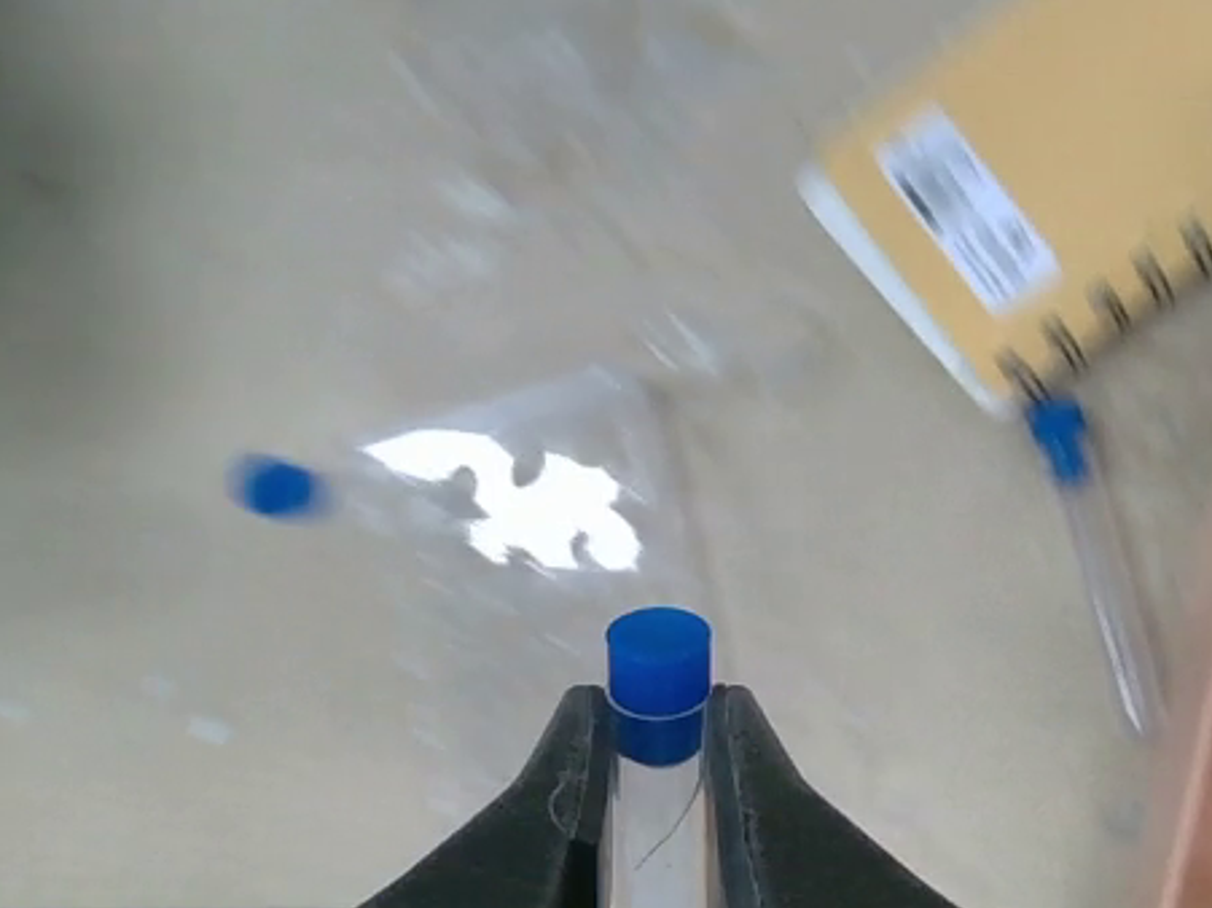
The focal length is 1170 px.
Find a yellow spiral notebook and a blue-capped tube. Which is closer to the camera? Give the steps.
Yellow spiral notebook: at (1087, 154), depth ≈ 27.6 cm
Blue-capped tube: at (659, 662), depth ≈ 13.4 cm
Depths: 13.4 < 27.6
Answer: blue-capped tube
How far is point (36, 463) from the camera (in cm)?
35.9
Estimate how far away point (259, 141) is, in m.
0.337
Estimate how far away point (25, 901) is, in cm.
36.7
